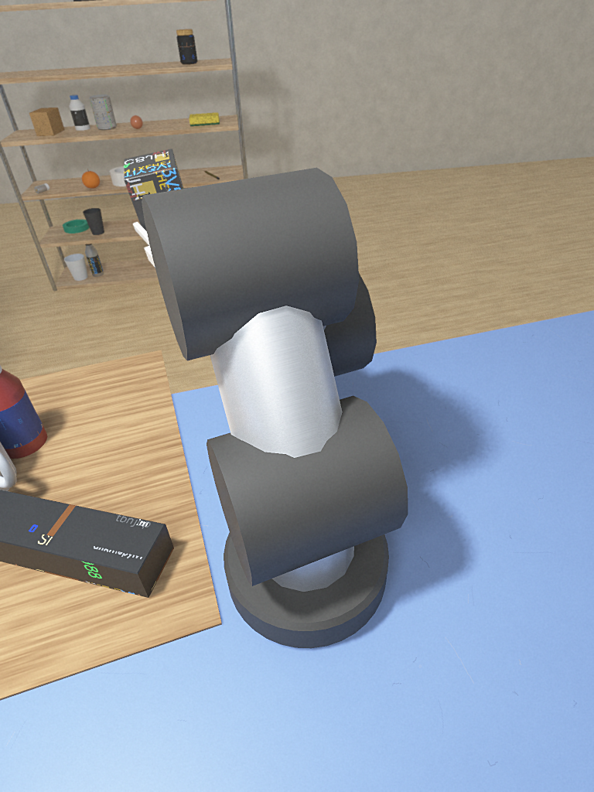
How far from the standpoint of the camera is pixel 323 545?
0.309 meters

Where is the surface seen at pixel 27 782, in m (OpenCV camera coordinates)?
(-0.170, 0.244, 0.311)

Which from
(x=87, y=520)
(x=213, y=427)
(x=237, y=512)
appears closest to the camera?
(x=237, y=512)

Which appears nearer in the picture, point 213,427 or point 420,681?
point 420,681

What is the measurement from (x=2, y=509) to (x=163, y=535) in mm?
148

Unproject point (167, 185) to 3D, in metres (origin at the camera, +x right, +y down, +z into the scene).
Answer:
(-0.154, -0.251, 0.586)

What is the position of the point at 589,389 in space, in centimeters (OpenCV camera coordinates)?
(34.6, -0.8, 58.2)

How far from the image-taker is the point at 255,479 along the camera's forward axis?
11.60 inches

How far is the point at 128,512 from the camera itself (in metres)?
0.468

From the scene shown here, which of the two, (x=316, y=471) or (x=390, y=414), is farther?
(x=390, y=414)

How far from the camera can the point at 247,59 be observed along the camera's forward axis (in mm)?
2853

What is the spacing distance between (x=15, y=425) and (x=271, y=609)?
0.333 meters

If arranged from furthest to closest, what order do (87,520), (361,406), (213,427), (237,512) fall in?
(213,427), (87,520), (361,406), (237,512)

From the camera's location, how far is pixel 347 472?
11.98 inches

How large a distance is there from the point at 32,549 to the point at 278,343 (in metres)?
0.275

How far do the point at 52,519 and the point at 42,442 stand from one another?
0.495 feet

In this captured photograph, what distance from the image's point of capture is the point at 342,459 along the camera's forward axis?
307 mm

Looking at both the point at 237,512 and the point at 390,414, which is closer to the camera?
the point at 237,512

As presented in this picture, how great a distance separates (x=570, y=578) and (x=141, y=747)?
0.344 metres

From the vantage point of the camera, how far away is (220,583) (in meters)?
0.410

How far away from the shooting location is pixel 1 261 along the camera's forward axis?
2.462 m

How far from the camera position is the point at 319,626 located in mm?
347

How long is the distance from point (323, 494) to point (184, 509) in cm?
21.4
